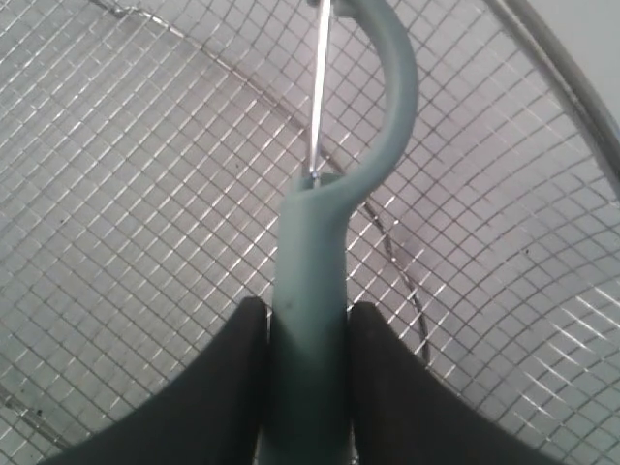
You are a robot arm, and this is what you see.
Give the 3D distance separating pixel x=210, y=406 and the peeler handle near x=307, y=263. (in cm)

3.7 cm

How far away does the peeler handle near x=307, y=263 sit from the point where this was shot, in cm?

10.3 cm

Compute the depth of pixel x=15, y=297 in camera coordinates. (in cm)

15.8 cm

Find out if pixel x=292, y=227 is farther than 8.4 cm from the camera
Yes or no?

yes

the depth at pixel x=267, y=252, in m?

0.164 m

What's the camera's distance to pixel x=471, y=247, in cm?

16.6 cm

